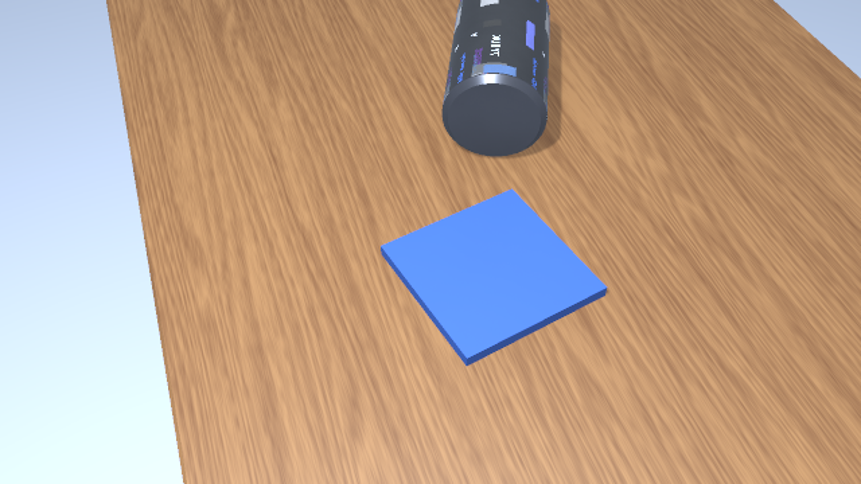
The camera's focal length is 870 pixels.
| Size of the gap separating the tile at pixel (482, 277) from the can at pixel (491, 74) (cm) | 3.3 cm |
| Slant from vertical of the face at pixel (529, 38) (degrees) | 56° |
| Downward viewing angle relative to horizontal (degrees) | 47° |
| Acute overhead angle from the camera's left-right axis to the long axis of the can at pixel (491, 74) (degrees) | 84° |
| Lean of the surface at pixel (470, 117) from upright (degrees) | 0° |
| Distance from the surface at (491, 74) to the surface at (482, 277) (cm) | 12.5 cm |
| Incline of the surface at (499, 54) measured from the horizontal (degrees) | 1° |
